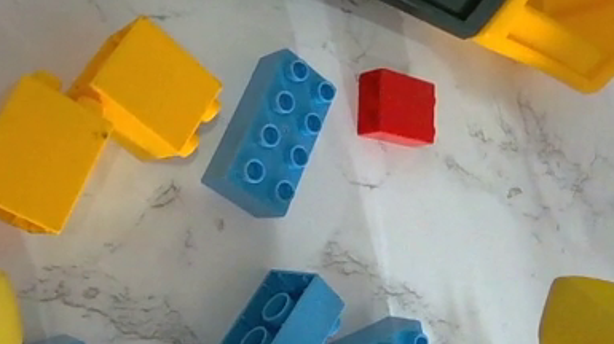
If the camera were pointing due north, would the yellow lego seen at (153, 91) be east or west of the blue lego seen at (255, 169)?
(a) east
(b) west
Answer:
(b)
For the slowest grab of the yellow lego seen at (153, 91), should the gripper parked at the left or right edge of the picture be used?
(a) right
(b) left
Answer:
(a)
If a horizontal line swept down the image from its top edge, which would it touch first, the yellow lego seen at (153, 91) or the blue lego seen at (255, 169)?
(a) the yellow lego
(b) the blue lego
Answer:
(a)
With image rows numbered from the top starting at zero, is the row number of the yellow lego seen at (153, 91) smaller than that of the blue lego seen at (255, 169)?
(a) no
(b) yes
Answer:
(b)
